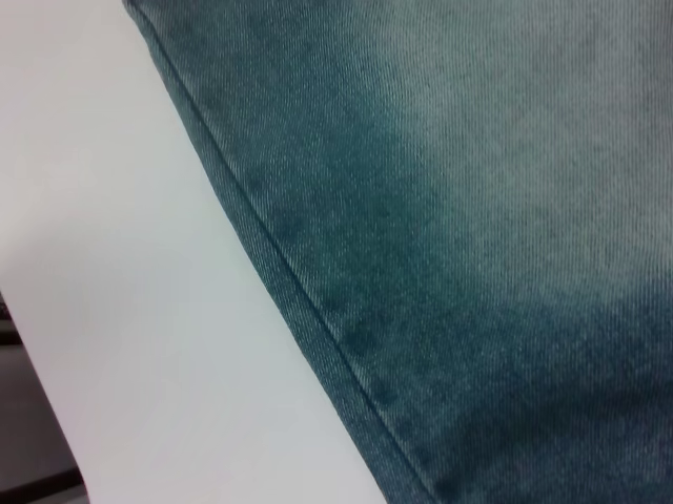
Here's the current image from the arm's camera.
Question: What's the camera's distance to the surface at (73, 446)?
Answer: Maybe 24.7 cm.

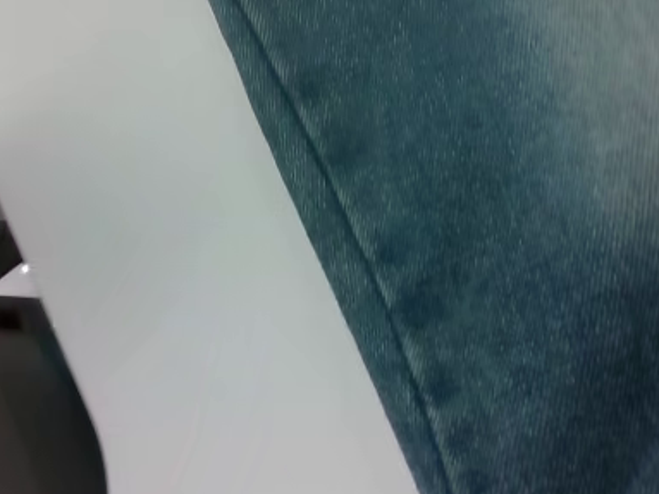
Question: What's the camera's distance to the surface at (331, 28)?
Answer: Maybe 26.4 cm.

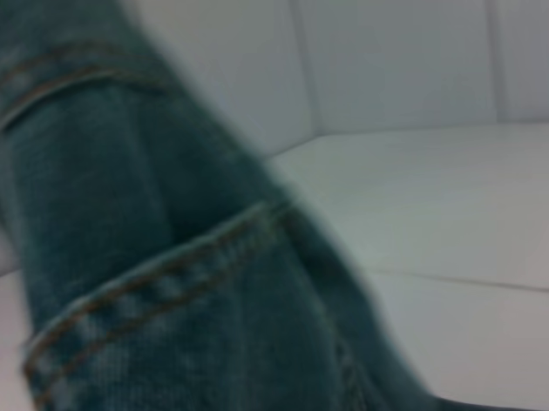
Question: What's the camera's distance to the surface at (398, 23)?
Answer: Maybe 86.0 cm.

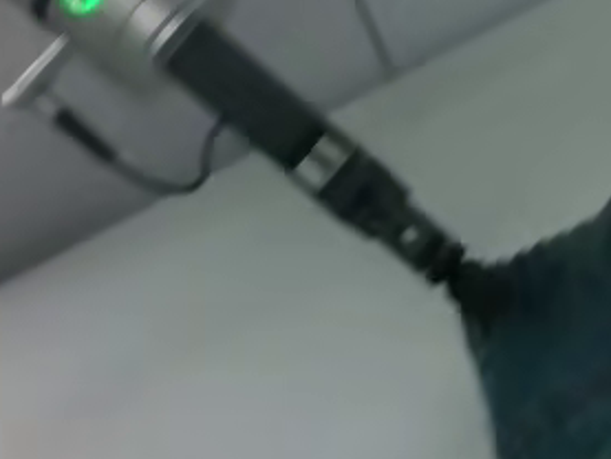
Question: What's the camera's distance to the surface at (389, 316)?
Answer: Maybe 61.8 cm.

